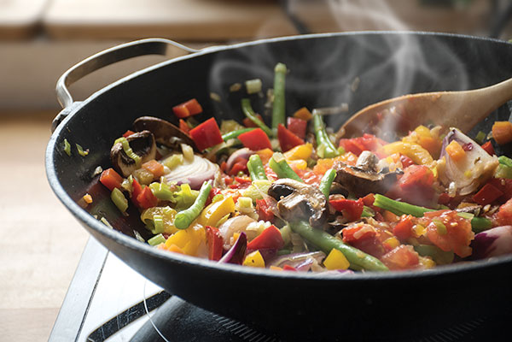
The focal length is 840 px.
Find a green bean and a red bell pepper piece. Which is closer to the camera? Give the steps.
Green bean: at (421, 211), depth ≈ 49.7 cm
Red bell pepper piece: at (255, 139), depth ≈ 59.7 cm
Compare the depths: 49.7 < 59.7
Answer: green bean
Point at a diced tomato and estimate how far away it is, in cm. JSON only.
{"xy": [450, 232], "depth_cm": 46.3}
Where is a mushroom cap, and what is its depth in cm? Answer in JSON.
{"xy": [164, 132], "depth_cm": 56.7}
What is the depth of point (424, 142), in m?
0.56
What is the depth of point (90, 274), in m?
0.52
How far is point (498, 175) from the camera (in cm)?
52.2
